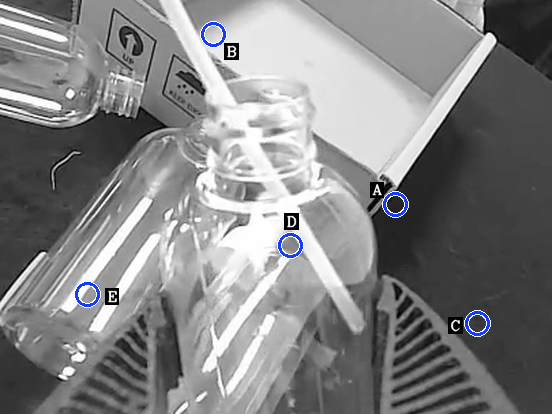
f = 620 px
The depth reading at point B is 328 millimetres.
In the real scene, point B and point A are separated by 132 millimetres, point to point.
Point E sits 186 millimetres from the camera.
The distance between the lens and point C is 274 millimetres.
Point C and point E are 172 millimetres apart.
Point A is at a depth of 300 millimetres.
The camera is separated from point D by 116 millimetres.
